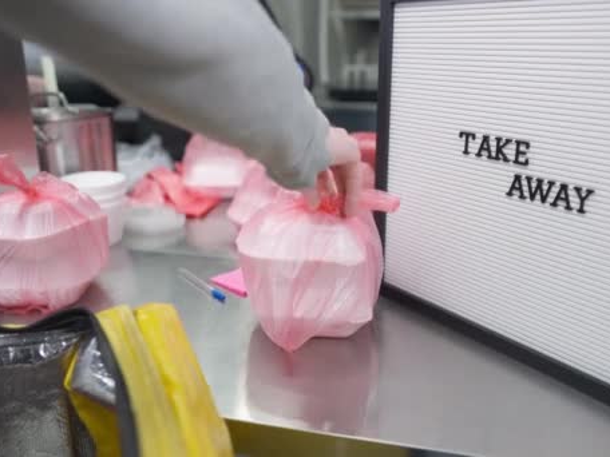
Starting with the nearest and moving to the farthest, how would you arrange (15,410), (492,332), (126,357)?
(126,357), (15,410), (492,332)

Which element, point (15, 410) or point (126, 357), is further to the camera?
point (15, 410)

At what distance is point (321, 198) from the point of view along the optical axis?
76 centimetres

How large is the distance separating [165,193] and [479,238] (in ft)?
2.72

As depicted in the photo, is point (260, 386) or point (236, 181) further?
point (236, 181)

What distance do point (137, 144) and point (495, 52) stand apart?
4.15 ft

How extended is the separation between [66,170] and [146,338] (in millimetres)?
775

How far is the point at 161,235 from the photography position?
1181 millimetres

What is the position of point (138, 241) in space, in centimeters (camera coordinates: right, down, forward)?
(-34, 3, 115)

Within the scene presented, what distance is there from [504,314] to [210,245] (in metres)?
0.61

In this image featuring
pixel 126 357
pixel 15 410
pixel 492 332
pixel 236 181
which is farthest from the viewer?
pixel 236 181

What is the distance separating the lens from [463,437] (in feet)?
1.99

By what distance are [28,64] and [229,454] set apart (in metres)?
0.99

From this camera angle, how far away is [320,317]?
751 millimetres

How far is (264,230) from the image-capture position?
76 centimetres

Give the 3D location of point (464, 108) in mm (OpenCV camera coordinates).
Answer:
(208, -156, 733)

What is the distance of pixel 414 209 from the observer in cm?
82

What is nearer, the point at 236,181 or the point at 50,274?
the point at 50,274

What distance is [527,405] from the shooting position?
0.66 meters

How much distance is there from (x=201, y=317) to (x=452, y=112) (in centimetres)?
47

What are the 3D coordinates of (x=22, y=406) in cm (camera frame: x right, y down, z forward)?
(-33, 21, 64)

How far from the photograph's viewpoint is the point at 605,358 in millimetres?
642

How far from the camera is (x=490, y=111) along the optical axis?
705 millimetres
